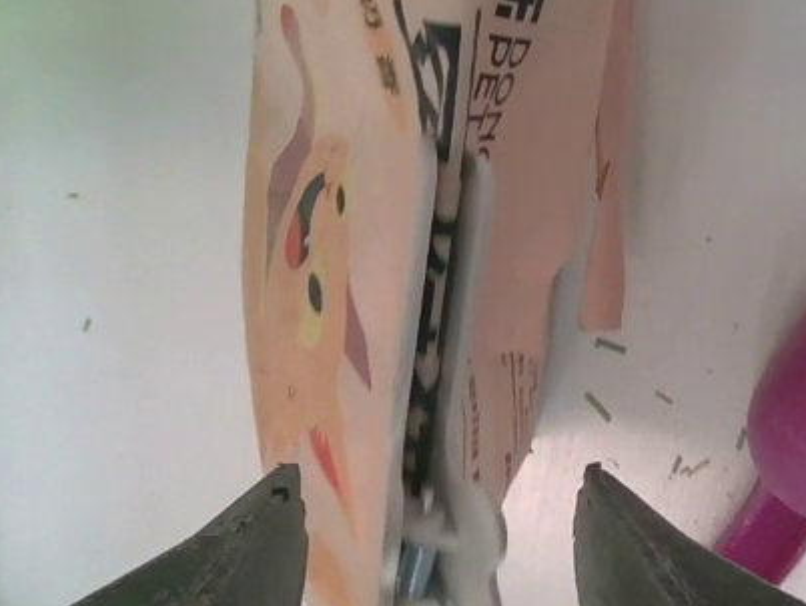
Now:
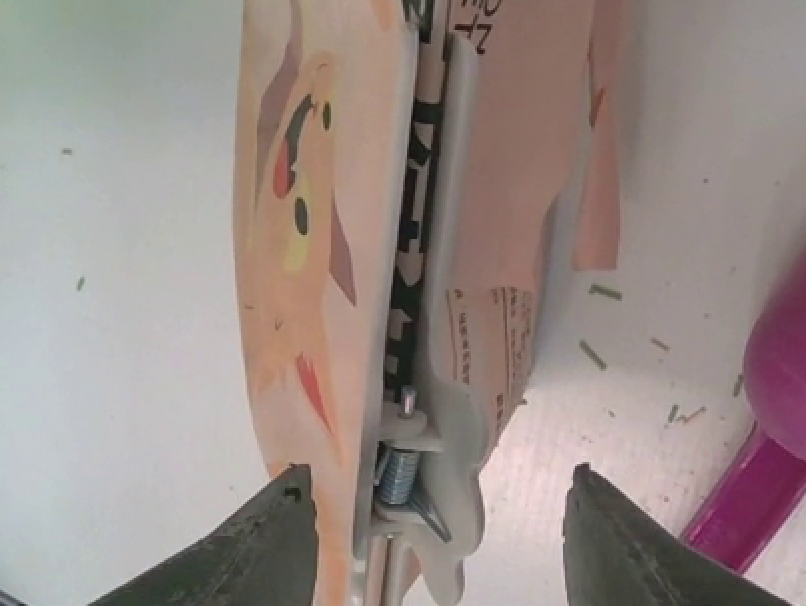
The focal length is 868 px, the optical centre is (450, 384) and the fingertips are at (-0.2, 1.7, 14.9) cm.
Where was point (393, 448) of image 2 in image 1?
[413, 543]
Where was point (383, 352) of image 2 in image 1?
[401, 444]
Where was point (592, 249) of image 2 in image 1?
[597, 310]
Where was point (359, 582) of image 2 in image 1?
out of view
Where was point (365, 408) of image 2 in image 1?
[384, 493]
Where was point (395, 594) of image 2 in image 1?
out of view
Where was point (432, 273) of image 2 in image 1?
[448, 377]
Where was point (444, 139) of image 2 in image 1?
[461, 254]
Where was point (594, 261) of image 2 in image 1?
[599, 321]
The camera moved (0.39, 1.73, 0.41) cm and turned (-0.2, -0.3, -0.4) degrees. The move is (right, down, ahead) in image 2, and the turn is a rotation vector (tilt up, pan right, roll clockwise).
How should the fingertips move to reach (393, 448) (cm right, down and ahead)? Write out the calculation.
Match in image 1: (413, 543)
Lens distortion: small
Without the rotation = (413, 543) rotated by (0.2, 0.3, 0.4) degrees = (416, 540)
Shift in y = 540 − 448 = 92 px
Pixels from centre = 540 − 384 = 156 px
Depth = (focal length × move down − pixels from centre × move ahead) / shift = (868 × 1.73 − 156 × 0.41) / 92 = (1501.64 − 63.96) / 92 = 1437.68 / 92 = 15.6 cm
Right of the camera = (x − centre x) × depth / focal length = (393 − 450) × 15.6 / 868 = -1.0 cm
Down from the camera = (y − centre y) × depth / focal length = (448 − 384) × 15.6 / 868 = 1.2 cm
Offset = (right, down, depth) − fingertips = (-1.0, 1.2, 15.6) − (-0.2, 1.7, 14.9) = (-0.8, -0.5, 0.7) cm
If I closed now, would that point be between the fingertips? maybe
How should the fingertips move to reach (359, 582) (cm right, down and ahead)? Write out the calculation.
Match in image 1: out of view, so can't triangulate
Depth by eye ≈ 18.1 cm
Right of the camera = (x − centre x) × depth / focal length = (359 − 450) × 18.1 / 868 = -1.9 cm
Down from the camera = (y − centre y) × depth / focal length = (582 − 384) × 18.1 / 868 = 4.1 cm
Offset = (right, down, depth) − fingertips = (-1.9, 4.1, 18.1) − (-0.2, 1.7, 14.9) = (-1.7, 2.4, 3.2) cm
If I closed now, would that point be between the fingertips? no
